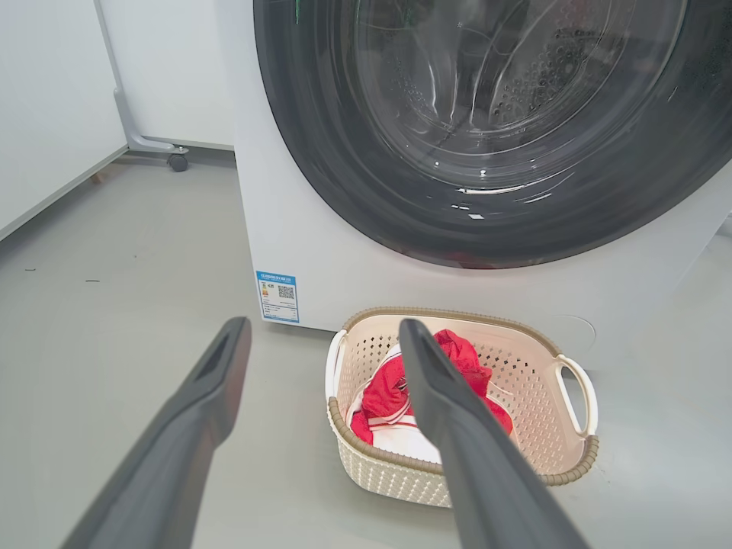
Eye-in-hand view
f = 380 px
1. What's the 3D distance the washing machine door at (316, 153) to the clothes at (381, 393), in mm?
301 millimetres
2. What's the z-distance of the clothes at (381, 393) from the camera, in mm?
478 millimetres
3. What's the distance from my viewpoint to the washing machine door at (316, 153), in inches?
16.7 inches
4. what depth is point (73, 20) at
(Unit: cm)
78.3 centimetres
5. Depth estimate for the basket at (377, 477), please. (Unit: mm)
387 millimetres
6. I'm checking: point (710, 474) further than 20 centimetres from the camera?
yes
